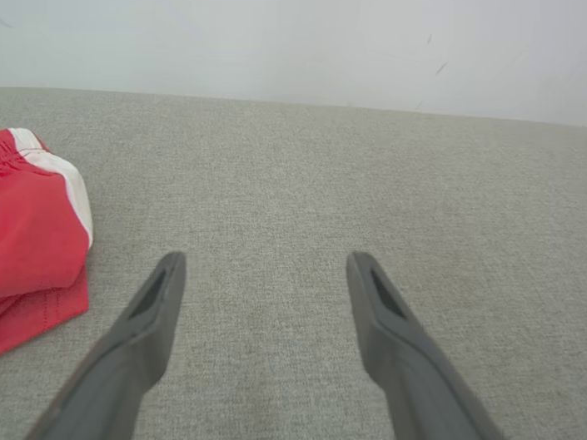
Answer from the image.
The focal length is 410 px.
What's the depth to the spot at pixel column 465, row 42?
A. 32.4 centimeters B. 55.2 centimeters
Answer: B
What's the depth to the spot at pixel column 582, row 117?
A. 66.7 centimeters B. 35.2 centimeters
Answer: A
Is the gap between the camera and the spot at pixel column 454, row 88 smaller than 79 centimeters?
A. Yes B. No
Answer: A
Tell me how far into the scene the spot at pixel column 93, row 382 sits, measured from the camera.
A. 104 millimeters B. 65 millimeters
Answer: B
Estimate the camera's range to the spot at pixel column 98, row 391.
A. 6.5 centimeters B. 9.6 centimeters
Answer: A
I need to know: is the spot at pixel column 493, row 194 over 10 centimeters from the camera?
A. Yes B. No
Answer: A
